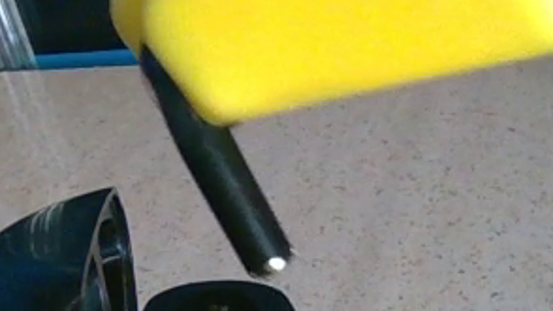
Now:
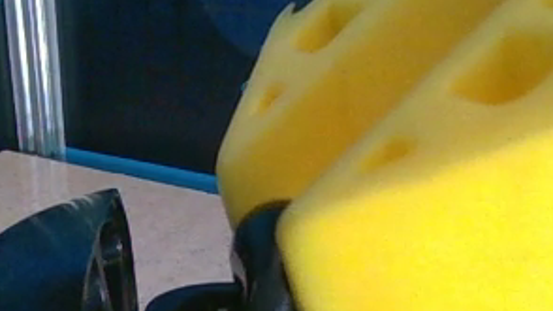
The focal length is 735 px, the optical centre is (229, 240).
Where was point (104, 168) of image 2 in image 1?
[79, 66]
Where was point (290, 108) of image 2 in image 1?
moved
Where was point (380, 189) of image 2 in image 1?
moved
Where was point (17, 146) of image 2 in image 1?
out of view
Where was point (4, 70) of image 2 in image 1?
out of view
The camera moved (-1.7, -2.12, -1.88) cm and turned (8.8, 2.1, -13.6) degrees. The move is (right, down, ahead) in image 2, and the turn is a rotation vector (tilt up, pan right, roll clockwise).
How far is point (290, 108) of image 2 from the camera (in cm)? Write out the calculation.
Match in image 1: it moved, so can't triangulate
Depth by eye: about 9.2 cm
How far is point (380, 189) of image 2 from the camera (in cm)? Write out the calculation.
Match in image 1: it moved, so can't triangulate
Depth by eye: about 6.8 cm
